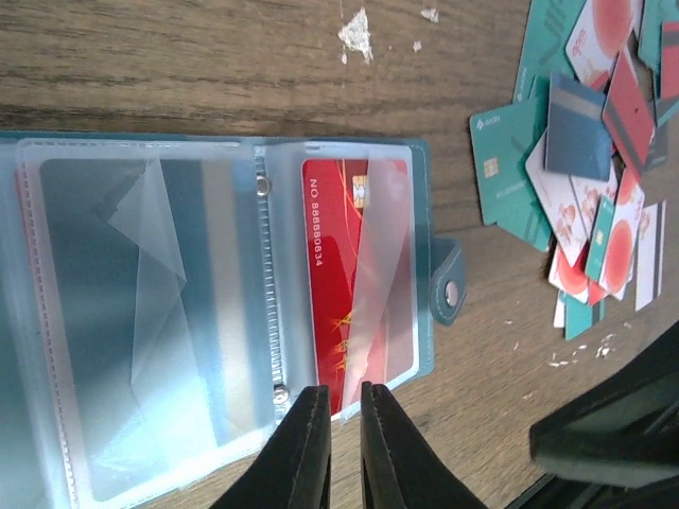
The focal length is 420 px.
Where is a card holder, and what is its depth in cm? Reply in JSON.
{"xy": [161, 308], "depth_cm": 10.9}
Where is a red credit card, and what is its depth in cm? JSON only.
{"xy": [335, 182], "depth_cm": 13.4}
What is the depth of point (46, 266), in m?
0.093
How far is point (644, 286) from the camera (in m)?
0.350
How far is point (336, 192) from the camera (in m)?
0.135
